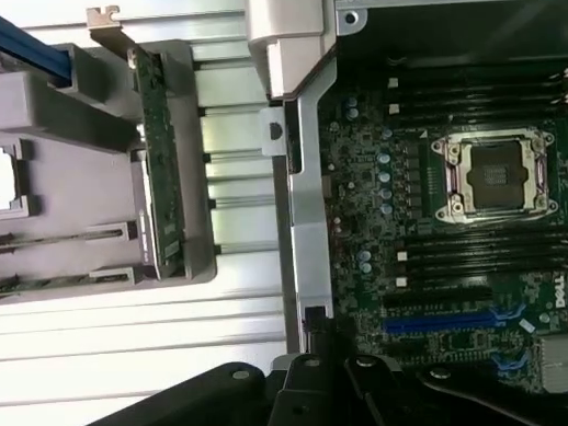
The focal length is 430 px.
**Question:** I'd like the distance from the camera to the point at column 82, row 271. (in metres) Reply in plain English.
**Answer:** The camera is 0.370 m from the point at column 82, row 271.

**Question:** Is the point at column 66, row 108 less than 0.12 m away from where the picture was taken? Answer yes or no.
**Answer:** no

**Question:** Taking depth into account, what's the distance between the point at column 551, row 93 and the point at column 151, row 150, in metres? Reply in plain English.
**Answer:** 0.316 m or so.

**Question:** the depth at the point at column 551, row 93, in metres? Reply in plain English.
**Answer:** Roughly 0.337 m from the viewpoint.

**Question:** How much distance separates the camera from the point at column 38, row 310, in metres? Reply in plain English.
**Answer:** Somewhere near 0.386 m.

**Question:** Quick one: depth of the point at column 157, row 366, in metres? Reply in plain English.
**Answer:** Looks like 0.383 m.

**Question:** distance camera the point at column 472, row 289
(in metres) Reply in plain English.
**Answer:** Close to 0.353 m.

